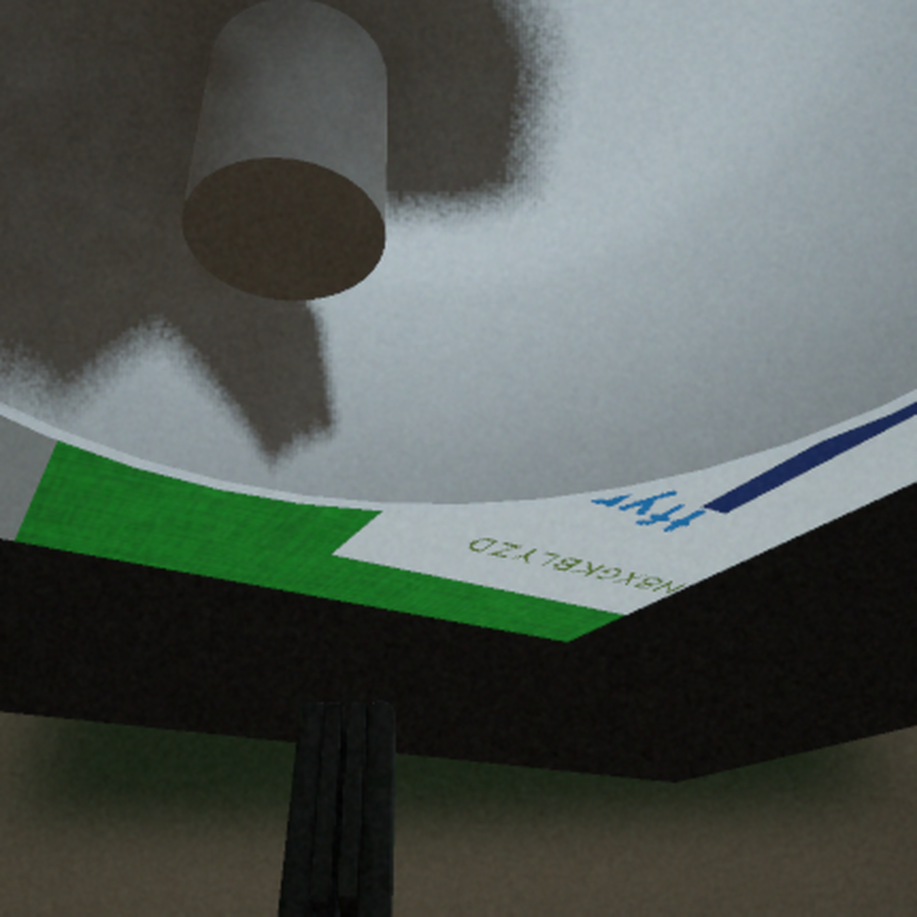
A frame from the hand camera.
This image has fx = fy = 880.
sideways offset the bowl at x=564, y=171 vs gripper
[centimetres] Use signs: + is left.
-3.0
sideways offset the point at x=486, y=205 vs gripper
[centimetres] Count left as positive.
-1.9
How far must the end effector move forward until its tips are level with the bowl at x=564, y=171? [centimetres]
5.7
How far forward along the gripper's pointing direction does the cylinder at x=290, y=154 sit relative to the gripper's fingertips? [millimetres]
25
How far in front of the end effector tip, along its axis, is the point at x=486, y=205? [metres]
0.059
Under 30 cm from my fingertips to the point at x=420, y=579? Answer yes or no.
yes
